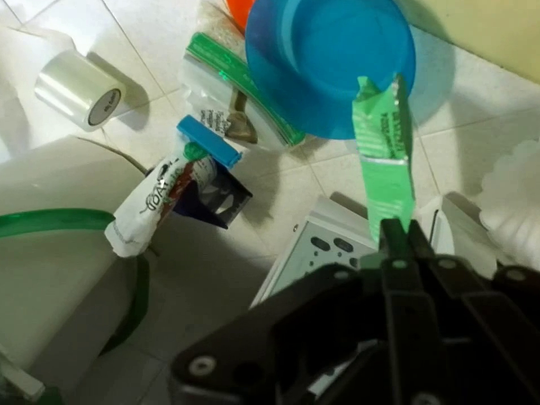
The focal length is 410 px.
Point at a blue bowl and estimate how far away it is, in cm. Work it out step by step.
Location: (321, 43)
Endpoints: (249, 69), (414, 69)
Size in the image = 414 - 249 = 165 px
True size ≈ 12.1 cm
Distance = focal length * true size / size in the image = 410 * 12.1 / 165 = 30.1 cm
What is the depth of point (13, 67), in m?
0.430
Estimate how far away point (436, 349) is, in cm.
8.4
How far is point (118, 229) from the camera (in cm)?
33.4
